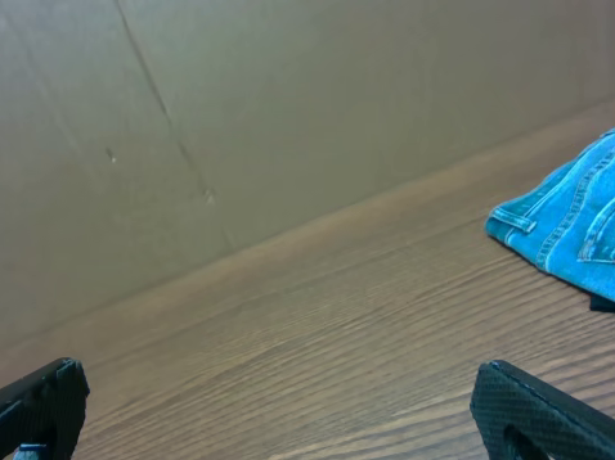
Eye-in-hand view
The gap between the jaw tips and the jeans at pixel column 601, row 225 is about 34.0cm.
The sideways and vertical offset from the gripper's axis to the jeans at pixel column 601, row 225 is 24.9cm to the right and 5.9cm down.
